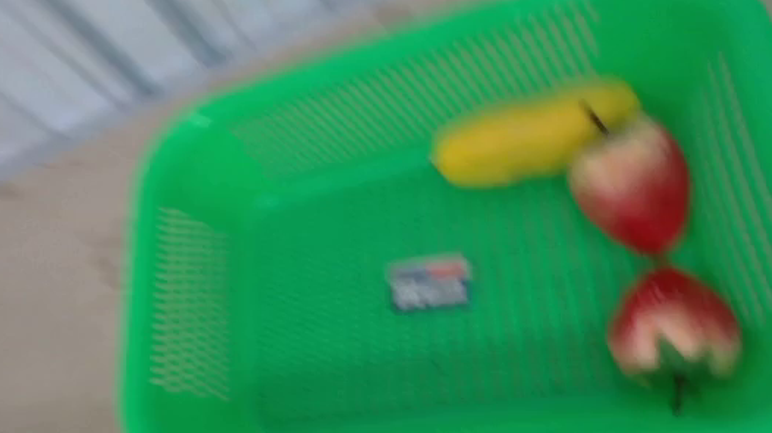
| width across the banana | 48 millimetres |
| larger camera distance the banana or the green basket | the green basket |
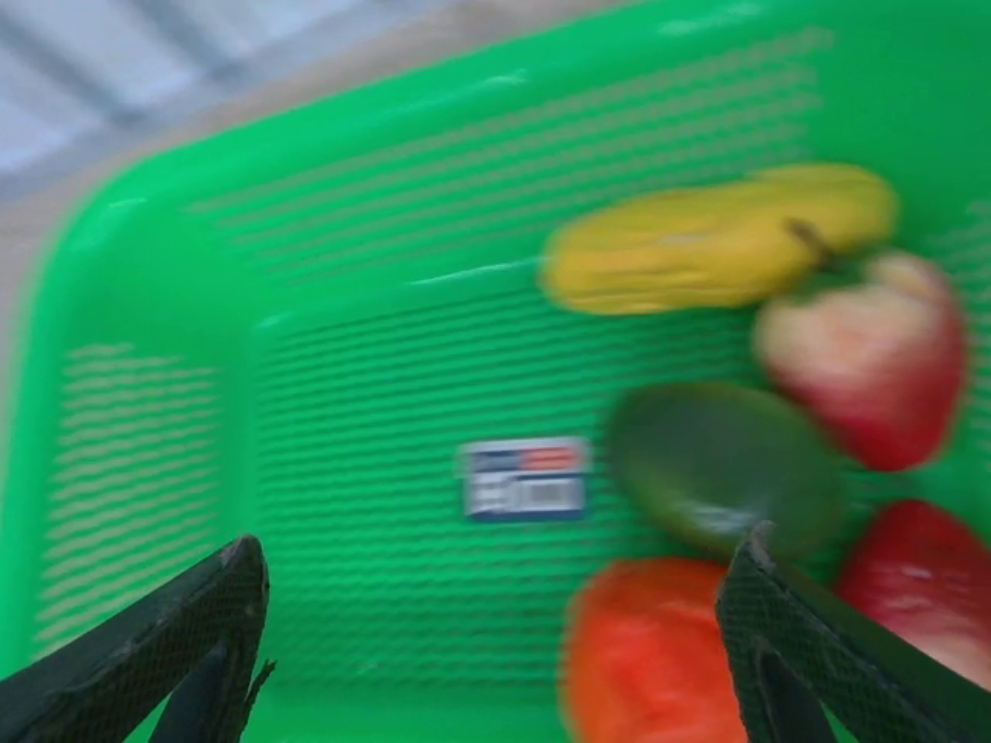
| width across the yellow fruit located at (713, 240) | 45 millimetres |
| larger camera distance the green fruit located at (722, 465) or the yellow fruit located at (713, 240) | the yellow fruit |
